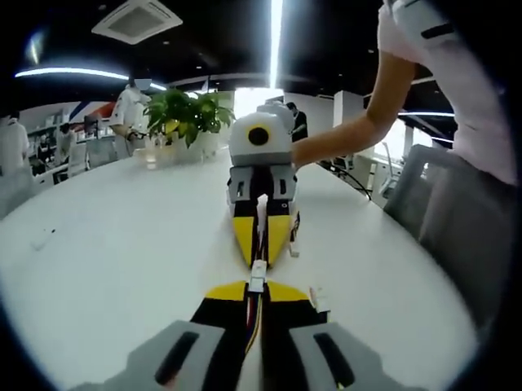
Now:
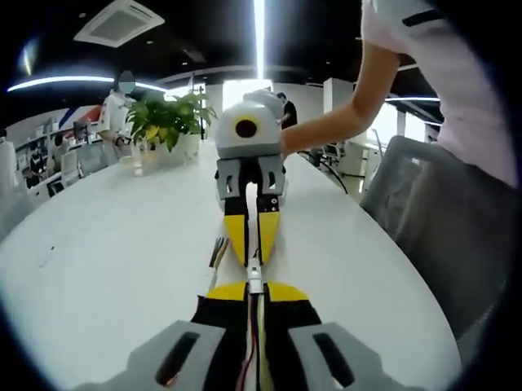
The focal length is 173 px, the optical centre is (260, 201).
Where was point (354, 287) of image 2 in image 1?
[394, 279]
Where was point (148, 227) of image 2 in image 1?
[168, 217]
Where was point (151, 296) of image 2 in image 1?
[178, 291]
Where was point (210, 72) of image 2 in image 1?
[224, 77]
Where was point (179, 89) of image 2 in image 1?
[191, 92]
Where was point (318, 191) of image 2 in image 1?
[341, 194]
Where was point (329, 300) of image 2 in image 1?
[375, 291]
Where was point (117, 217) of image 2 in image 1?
[130, 205]
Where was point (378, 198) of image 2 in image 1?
[400, 202]
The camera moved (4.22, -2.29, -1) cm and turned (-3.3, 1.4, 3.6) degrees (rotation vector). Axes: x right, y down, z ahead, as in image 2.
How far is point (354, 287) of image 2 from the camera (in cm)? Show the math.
Same point in image 1: (394, 279)
Lens distortion: too large to triangulate
Depth ≈ 13.8 cm
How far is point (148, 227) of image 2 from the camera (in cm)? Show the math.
Same point in image 1: (168, 217)
Lens distortion: too large to triangulate
Depth ≈ 22.6 cm
